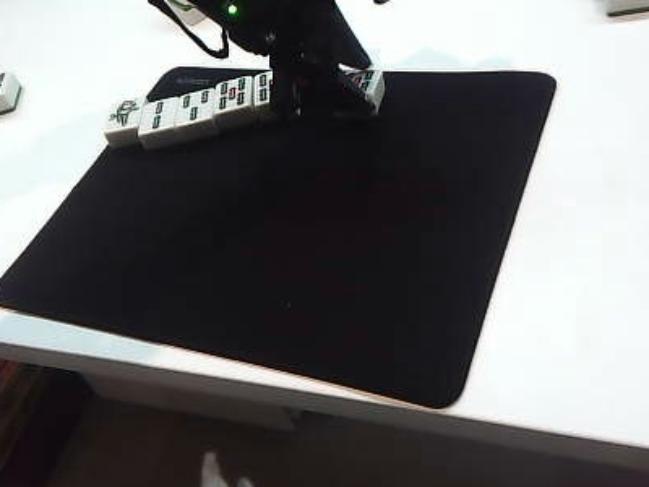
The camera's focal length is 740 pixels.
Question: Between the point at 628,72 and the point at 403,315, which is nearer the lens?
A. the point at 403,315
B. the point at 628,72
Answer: A. the point at 403,315

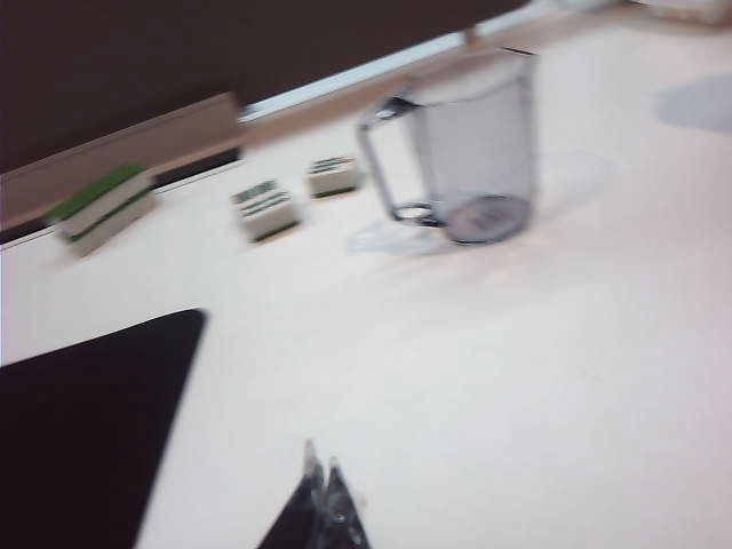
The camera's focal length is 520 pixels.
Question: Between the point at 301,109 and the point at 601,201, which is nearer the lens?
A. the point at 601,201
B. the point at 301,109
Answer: A. the point at 601,201

